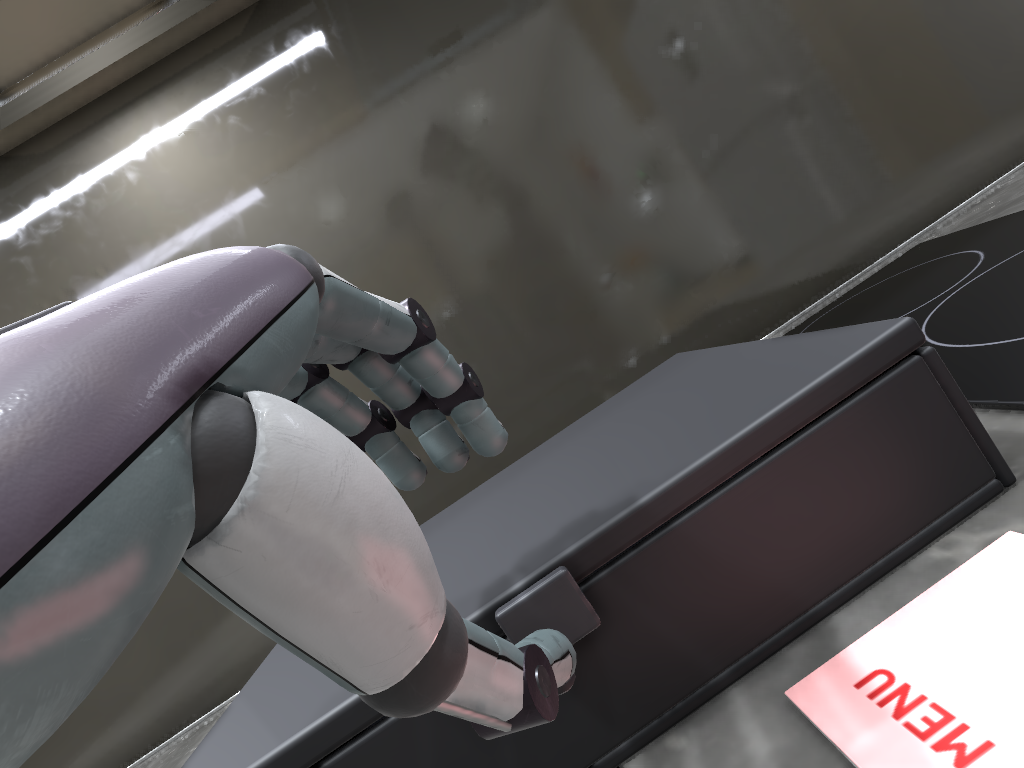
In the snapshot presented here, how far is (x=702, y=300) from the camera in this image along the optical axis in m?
0.67

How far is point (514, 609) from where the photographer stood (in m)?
0.20

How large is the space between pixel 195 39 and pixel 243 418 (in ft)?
2.44

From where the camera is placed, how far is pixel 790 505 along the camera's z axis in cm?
20.9

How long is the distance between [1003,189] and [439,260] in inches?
25.34

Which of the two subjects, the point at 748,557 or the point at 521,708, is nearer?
the point at 521,708

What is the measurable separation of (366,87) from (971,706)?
708 mm

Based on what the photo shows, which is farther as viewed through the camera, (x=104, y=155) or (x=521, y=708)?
(x=104, y=155)

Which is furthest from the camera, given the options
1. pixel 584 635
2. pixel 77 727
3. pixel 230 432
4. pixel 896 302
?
pixel 77 727

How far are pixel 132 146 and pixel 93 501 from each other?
73.4 centimetres

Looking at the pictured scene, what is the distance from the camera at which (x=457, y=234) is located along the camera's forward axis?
2.130ft

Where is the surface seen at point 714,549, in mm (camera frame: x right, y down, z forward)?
(74, 60, 207)

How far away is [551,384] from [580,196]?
0.720 ft

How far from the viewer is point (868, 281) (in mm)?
611

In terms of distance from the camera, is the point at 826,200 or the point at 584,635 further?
the point at 826,200

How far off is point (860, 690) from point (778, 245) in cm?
60.0

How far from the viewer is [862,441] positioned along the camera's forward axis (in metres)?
0.21

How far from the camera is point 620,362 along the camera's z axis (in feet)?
2.17

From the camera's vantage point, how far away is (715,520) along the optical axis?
0.681ft

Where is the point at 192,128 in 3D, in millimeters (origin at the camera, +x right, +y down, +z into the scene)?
(-354, -283, 631)

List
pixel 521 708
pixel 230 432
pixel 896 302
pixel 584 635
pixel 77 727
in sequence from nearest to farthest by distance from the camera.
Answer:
pixel 230 432 < pixel 521 708 < pixel 584 635 < pixel 896 302 < pixel 77 727

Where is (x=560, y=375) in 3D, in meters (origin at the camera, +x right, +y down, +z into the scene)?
(0.056, -0.010, 0.656)

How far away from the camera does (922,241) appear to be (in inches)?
25.64
